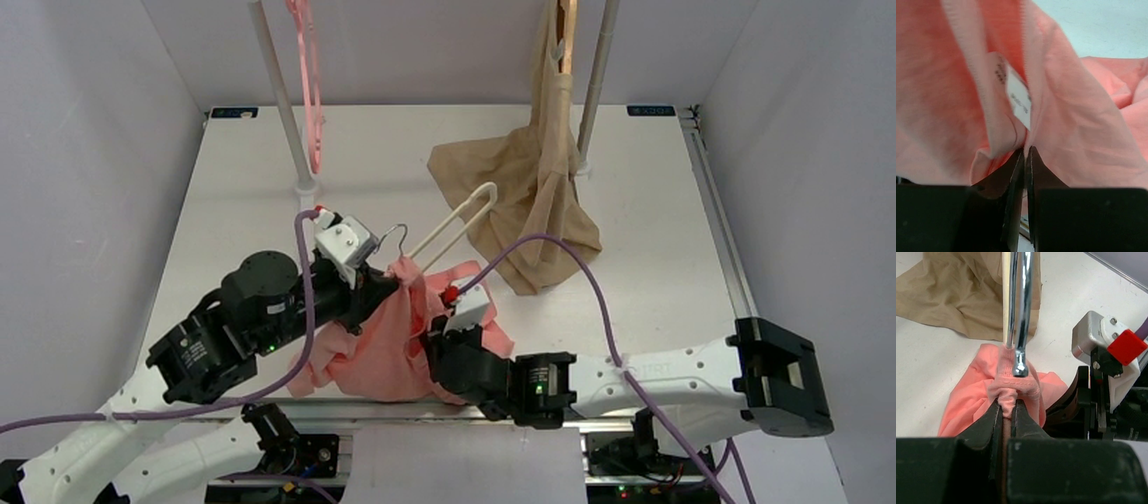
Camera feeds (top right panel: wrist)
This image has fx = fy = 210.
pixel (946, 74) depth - 158 mm.
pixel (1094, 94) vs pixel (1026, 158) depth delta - 44 mm.
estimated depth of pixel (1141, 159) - 169 mm.
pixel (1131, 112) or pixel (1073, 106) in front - Pixel (1073, 106).
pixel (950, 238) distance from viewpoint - 29 mm.
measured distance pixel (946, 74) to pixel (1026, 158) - 91 mm.
